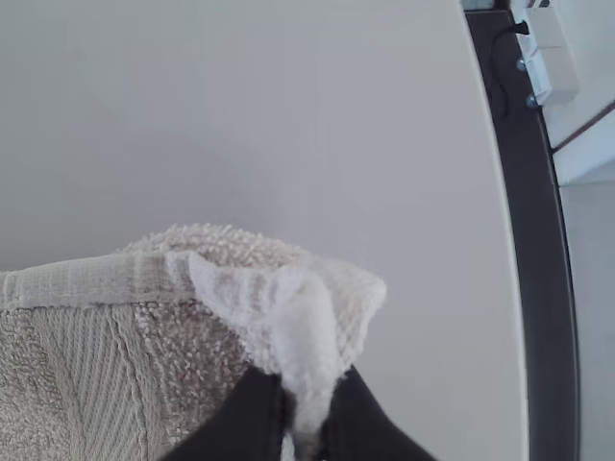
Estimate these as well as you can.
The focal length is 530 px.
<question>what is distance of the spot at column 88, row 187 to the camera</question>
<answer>Approximately 6.2 in.</answer>
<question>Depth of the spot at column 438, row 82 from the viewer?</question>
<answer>Approximately 5.9 in.</answer>
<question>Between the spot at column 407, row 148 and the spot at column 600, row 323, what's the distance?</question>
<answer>Approximately 27.6 in.</answer>
